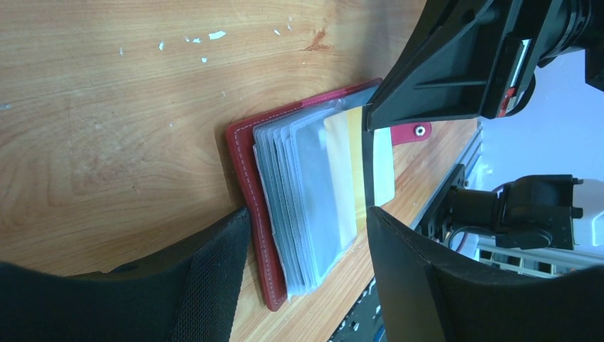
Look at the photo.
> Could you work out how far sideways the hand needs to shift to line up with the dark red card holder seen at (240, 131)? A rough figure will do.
3 centimeters left
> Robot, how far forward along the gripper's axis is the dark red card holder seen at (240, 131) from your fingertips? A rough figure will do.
about 2 centimeters
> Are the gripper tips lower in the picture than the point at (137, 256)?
no
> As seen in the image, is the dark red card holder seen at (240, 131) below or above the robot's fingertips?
above
